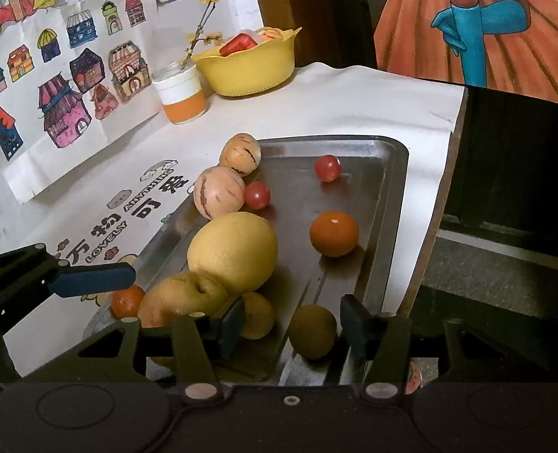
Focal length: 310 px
Prompt: Give me the depth of the surface at (51, 115). Measure in cm.
Response: Approximately 35.6 cm.

Prompt: The surface at (455, 379) is how far from the camera (cm)?
Response: Approximately 5.2 cm.

Prompt: The surface at (364, 269) nearer to the lens than the surface at (269, 205)? Answer yes or no.
Response: Yes.

Prompt: Checking: how far is the surface at (327, 366) from my camera right now (cm)?
Response: Approximately 15.8 cm.

Prompt: Is the surface at (77, 186) more remote from the camera than the surface at (502, 303)? Answer yes or no.
Response: No.

Prompt: Calculate the distance from the surface at (364, 269) to the surface at (77, 186). Measure in cm.
Response: Approximately 46.6 cm.

